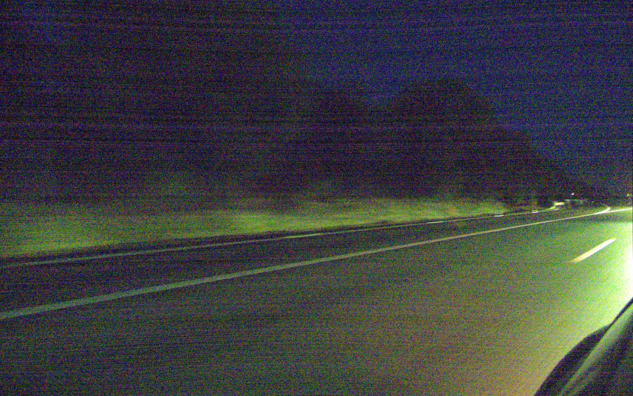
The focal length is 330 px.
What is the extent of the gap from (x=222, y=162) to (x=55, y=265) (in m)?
8.11

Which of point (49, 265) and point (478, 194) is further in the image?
point (478, 194)

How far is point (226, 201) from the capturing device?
612 inches

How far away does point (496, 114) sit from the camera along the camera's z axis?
138ft

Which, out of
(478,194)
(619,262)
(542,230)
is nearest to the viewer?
(619,262)

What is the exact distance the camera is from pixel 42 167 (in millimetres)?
11452

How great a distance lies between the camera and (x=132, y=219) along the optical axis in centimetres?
1215

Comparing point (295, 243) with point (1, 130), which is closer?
point (295, 243)

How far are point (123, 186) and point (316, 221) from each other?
9063mm

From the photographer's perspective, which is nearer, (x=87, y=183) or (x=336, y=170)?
(x=87, y=183)

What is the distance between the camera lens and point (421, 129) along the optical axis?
99.1 ft

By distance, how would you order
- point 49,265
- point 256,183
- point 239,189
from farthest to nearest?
point 256,183
point 239,189
point 49,265

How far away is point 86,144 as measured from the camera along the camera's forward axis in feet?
42.2

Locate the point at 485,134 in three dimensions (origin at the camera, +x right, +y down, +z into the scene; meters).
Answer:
(19.81, -6.55, 37.42)

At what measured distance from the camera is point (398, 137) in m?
26.3

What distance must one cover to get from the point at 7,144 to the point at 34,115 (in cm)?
127

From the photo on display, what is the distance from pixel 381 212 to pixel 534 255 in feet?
44.7

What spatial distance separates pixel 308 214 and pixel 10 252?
471 inches

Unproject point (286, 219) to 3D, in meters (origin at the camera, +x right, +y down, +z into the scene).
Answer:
(-1.31, 1.21, 16.45)

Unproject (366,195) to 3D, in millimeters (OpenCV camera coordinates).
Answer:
(4011, 60, 24100)

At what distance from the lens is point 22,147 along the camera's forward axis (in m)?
11.0

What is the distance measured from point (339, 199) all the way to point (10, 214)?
51.8 ft

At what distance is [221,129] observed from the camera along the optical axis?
14.4m
